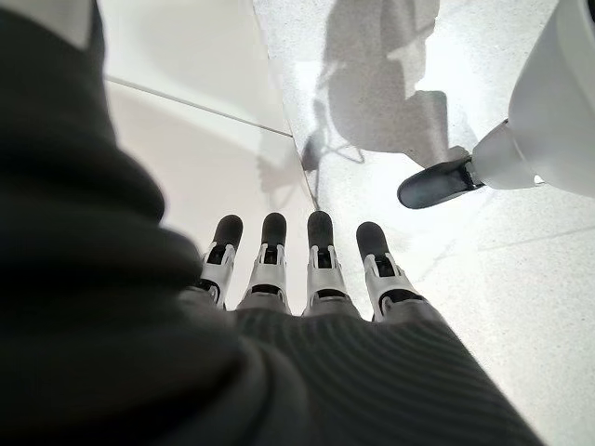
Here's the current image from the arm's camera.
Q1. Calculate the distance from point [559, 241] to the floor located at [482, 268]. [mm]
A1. I get 119 mm.

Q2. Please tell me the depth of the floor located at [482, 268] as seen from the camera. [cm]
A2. It's 49.2 cm away.

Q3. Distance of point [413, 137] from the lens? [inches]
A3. Close to 19.4 in.

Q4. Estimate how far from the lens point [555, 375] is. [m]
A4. 0.475 m.

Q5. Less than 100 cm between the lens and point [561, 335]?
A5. yes

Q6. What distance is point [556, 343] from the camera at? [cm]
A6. The camera is 46.8 cm from point [556, 343].

